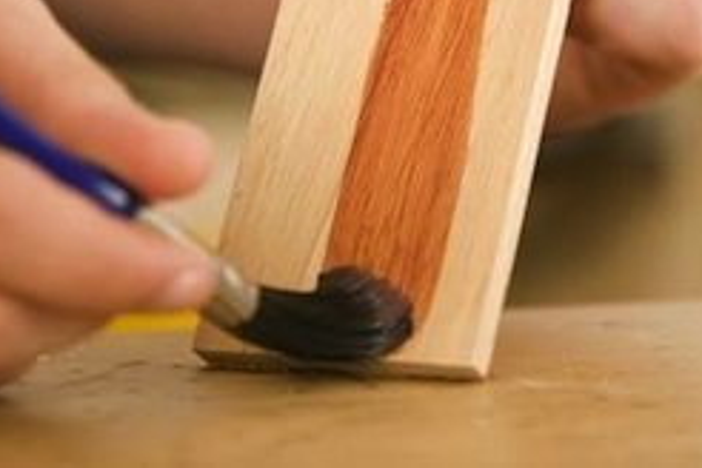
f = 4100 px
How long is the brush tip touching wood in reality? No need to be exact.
3 centimetres
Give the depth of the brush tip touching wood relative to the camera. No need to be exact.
69 centimetres
